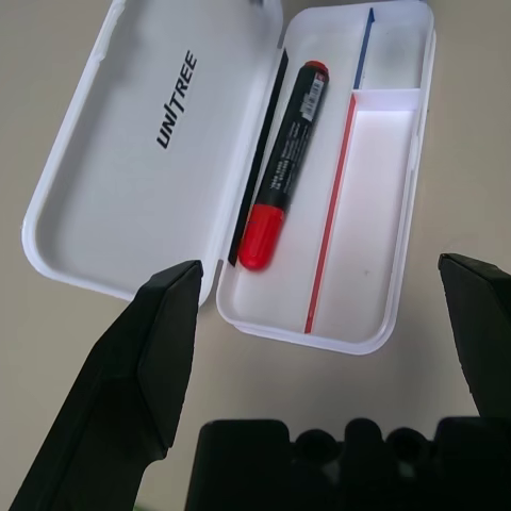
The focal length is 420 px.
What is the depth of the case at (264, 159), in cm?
19.3
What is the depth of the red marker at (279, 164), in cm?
23.8
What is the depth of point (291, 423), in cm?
20.1
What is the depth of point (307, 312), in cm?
21.4
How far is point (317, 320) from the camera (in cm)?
21.2
